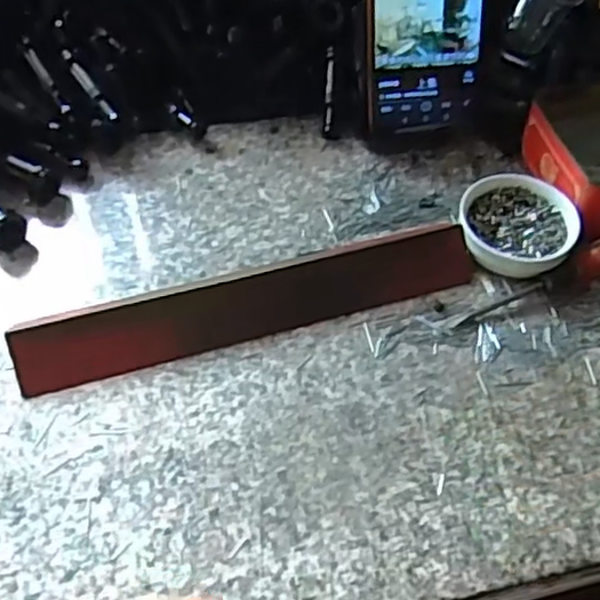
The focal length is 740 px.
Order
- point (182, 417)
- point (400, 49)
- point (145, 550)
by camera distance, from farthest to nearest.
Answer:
point (400, 49)
point (182, 417)
point (145, 550)

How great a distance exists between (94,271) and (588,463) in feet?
1.005

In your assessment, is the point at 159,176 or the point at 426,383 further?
the point at 159,176

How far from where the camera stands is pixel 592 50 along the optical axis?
1.752 ft

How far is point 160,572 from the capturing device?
344 millimetres

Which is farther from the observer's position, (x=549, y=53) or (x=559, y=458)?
(x=549, y=53)

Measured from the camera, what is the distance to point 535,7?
1.763 feet

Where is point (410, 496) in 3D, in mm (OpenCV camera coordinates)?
(55, 97, 365)

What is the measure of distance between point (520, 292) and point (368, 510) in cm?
16.8

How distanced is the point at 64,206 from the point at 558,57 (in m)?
0.363

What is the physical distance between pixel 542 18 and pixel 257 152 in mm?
235

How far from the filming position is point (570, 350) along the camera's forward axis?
0.418m

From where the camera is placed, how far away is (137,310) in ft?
1.375

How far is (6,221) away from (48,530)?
19.2cm

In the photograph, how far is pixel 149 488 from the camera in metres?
0.369

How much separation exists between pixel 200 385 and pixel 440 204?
0.660 ft

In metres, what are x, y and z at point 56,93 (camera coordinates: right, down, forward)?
(-0.160, -0.137, 0.500)

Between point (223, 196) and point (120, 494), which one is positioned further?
point (223, 196)

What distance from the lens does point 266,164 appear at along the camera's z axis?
0.517 m

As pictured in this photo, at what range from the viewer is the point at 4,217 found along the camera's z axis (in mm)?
455

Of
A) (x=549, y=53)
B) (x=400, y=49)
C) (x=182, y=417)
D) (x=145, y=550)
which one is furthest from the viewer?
(x=549, y=53)

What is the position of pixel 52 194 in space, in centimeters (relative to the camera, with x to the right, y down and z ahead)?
(-16.1, -6.9, 49.6)

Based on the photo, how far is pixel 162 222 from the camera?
483 mm
